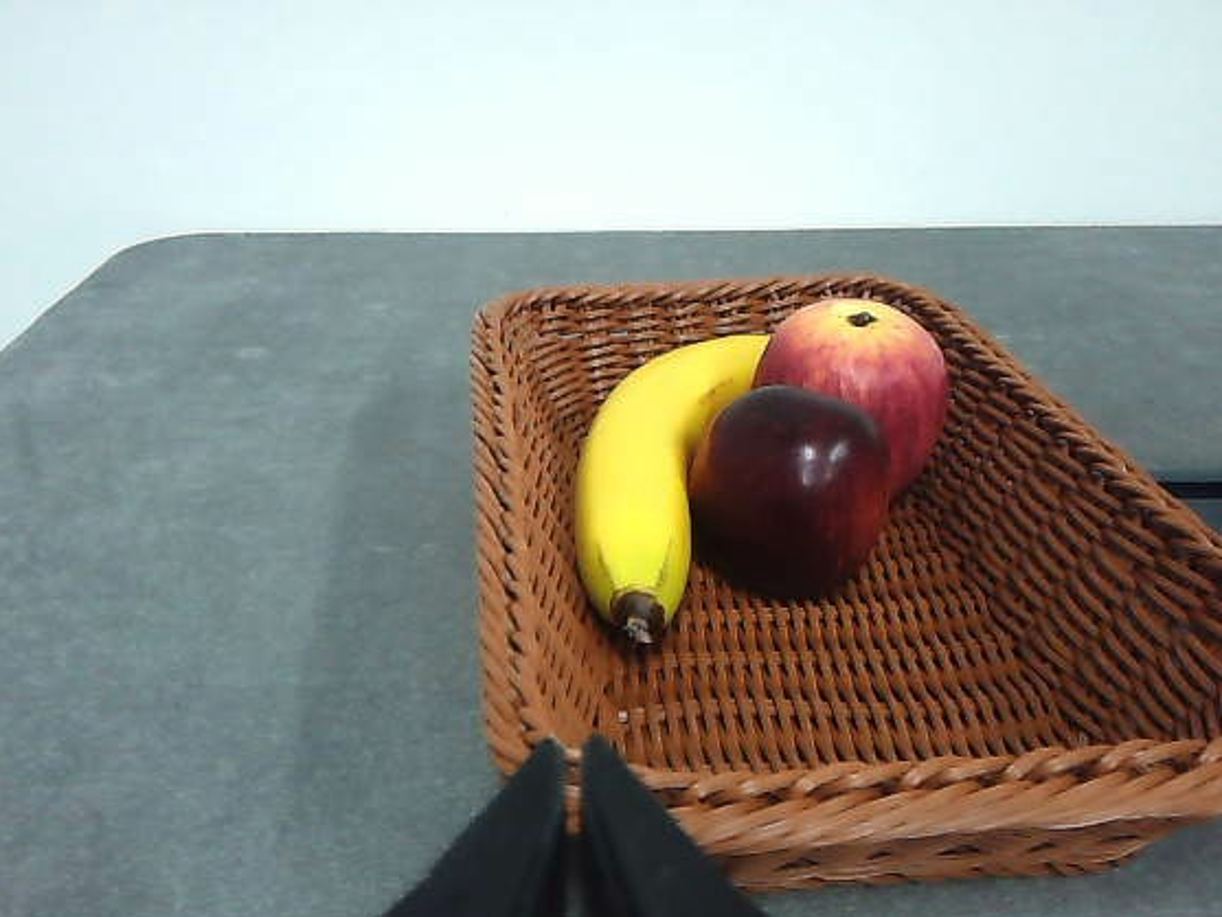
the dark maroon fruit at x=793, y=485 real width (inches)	2.4
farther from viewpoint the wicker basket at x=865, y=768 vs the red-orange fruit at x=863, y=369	red-orange fruit
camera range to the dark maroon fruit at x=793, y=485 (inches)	11.7
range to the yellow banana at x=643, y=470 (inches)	12.5
